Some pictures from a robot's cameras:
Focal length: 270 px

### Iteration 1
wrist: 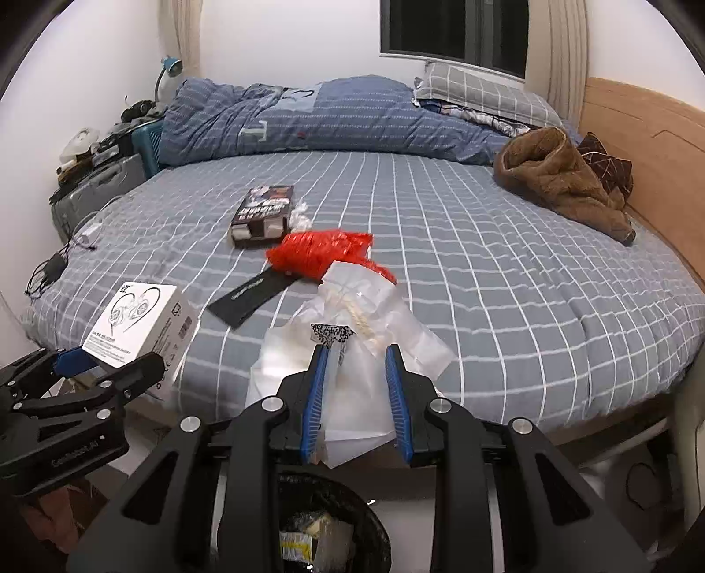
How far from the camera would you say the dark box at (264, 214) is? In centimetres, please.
38.4 centimetres.
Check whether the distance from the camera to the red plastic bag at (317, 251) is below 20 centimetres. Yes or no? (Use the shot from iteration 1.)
No.

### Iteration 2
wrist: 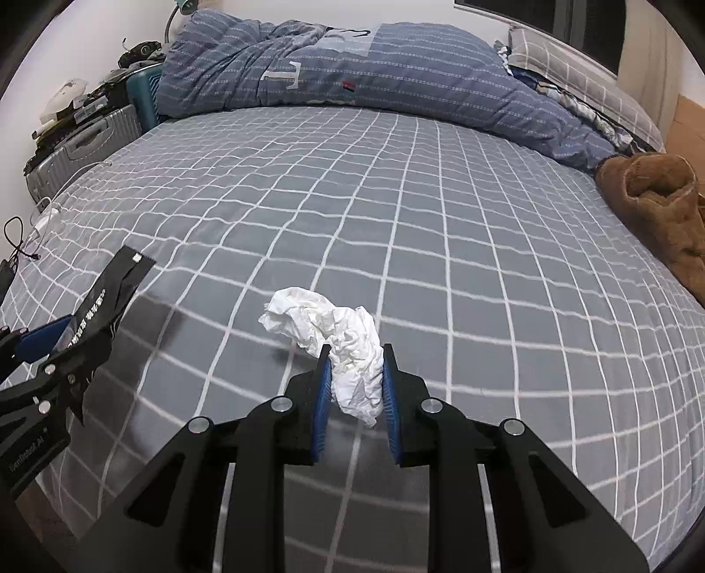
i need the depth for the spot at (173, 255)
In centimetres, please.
21.1 centimetres.
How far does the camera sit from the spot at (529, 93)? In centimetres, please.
48.1 centimetres.
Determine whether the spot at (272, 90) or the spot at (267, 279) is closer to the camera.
The spot at (267, 279).

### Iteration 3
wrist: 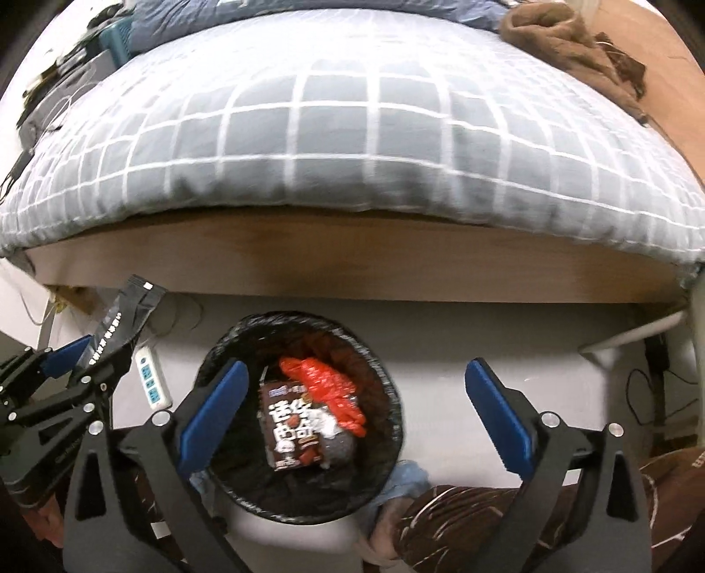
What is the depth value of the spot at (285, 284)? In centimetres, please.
33.5 centimetres.
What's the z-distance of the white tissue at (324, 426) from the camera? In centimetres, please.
41.2 centimetres.
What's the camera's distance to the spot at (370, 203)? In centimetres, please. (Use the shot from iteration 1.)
53.2 centimetres.
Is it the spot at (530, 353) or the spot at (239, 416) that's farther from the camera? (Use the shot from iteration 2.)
The spot at (530, 353).
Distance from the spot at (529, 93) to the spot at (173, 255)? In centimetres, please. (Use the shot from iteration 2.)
85.4 centimetres.
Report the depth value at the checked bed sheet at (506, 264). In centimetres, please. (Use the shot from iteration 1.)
37.4 centimetres.
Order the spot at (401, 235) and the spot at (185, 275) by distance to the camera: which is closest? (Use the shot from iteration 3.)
The spot at (401, 235).
